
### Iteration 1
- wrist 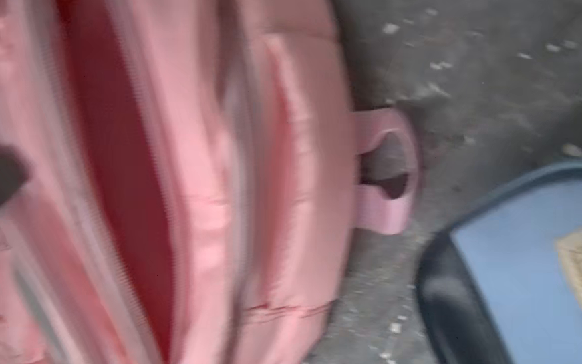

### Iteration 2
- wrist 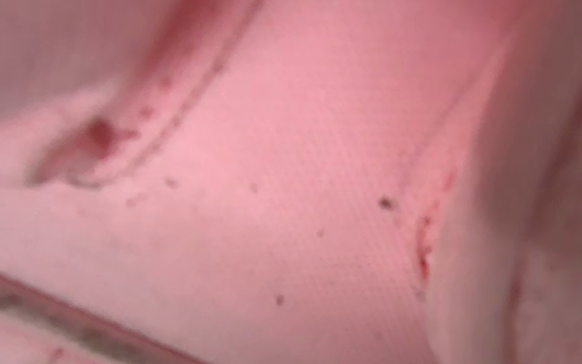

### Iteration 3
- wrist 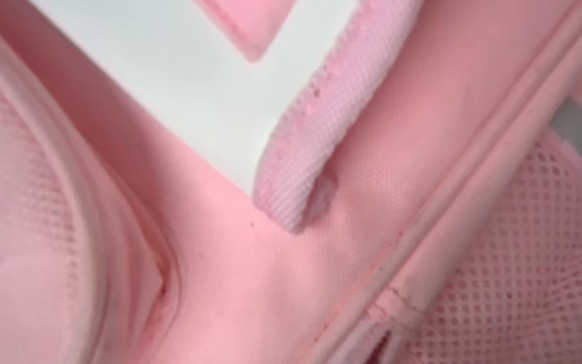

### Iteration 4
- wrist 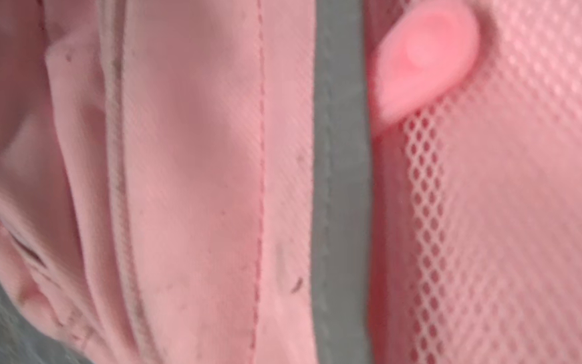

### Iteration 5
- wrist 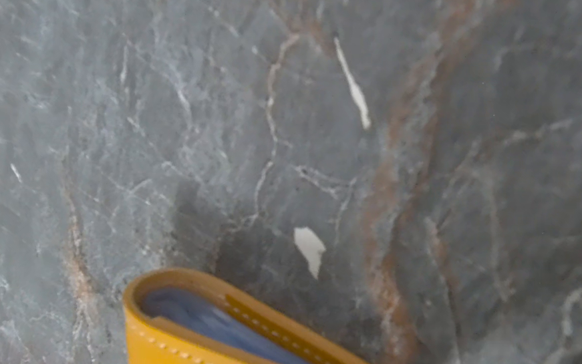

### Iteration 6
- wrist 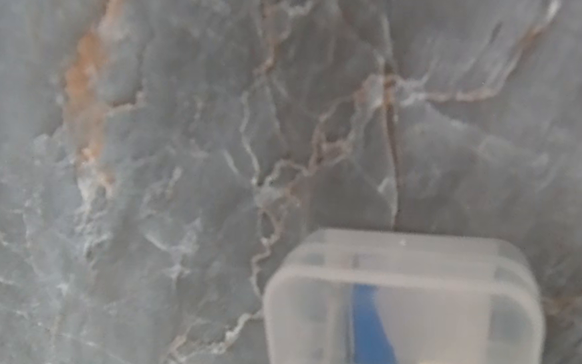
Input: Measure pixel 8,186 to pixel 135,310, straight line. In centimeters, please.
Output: around 3.4 cm
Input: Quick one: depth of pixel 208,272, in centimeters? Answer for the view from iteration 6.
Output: around 9.4 cm
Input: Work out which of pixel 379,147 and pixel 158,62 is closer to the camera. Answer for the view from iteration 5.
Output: pixel 379,147
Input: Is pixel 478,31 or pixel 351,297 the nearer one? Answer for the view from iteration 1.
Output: pixel 478,31
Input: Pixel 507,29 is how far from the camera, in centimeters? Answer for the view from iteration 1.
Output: around 21.4 cm
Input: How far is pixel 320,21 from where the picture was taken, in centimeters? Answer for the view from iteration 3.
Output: around 8.5 cm
